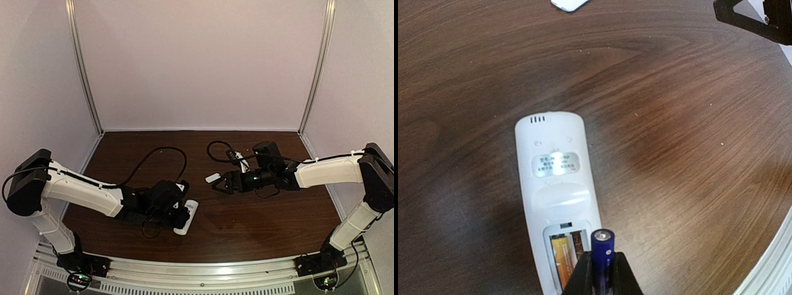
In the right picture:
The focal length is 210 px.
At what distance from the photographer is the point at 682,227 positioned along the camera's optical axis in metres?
0.15

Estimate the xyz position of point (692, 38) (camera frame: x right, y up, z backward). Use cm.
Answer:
(11.2, 14.0, -20.8)

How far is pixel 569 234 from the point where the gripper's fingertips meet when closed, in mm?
26

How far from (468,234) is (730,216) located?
0.22 metres

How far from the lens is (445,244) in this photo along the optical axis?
0.10 m

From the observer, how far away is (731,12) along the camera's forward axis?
0.328 ft

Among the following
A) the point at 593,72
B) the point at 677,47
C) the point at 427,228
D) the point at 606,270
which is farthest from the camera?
the point at 677,47

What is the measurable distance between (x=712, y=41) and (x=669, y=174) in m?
0.20

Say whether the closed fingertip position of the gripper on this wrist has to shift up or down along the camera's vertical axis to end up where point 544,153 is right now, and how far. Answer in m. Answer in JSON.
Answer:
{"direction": "up", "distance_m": 0.053}

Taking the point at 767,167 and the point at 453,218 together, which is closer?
the point at 453,218

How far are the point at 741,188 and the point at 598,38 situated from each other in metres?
0.21

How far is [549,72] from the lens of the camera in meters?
0.15

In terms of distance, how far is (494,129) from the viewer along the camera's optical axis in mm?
129

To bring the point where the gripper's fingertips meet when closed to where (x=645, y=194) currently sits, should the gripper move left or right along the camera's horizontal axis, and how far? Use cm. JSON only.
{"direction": "right", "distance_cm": 3.2}

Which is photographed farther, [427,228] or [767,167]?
[767,167]

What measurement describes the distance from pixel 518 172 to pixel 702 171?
151mm

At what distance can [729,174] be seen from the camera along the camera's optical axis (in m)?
0.18

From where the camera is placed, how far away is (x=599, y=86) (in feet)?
0.52

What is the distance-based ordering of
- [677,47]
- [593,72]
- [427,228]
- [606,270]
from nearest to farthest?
[606,270] → [427,228] → [593,72] → [677,47]

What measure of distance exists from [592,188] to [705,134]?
12.5 centimetres

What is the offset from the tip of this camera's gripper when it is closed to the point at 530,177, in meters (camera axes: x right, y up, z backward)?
(-0.040, 0.040, -0.019)

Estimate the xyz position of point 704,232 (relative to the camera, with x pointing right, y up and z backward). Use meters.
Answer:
(0.092, -0.070, -0.159)

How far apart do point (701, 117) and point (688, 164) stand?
2.08 inches

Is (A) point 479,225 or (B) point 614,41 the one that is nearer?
(A) point 479,225

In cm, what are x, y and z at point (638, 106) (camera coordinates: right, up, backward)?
(3.1, 3.8, -16.3)

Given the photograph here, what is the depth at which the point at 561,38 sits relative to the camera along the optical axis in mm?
157

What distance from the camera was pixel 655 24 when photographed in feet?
0.64
